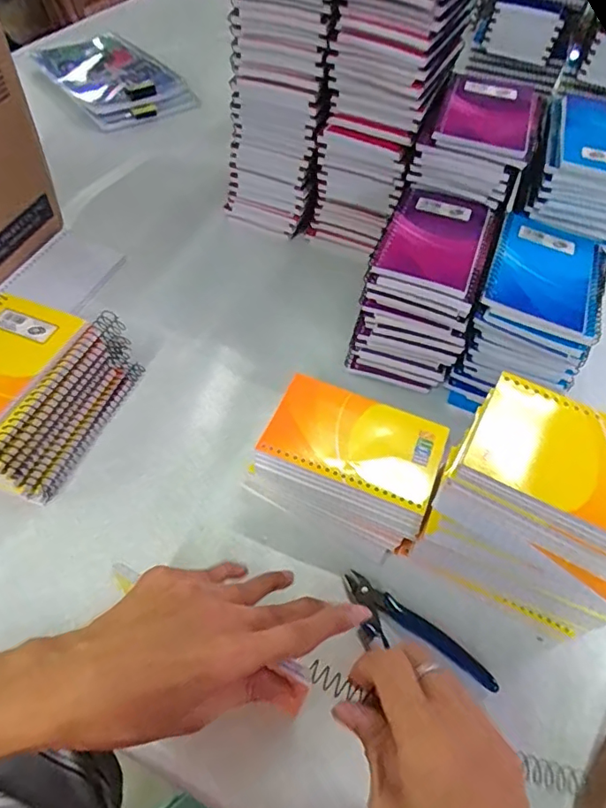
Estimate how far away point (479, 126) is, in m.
0.491
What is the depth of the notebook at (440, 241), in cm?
47.3
